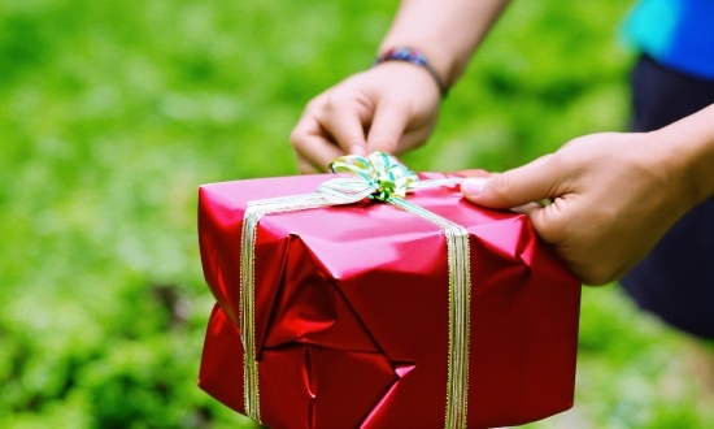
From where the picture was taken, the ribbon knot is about 863 mm away.
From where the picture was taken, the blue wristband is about 1018 mm away.
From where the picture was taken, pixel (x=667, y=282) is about 1163 mm away.
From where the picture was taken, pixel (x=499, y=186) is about 854 mm away.
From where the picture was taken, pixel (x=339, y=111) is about 965 mm away.
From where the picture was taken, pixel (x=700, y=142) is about 844 mm away.
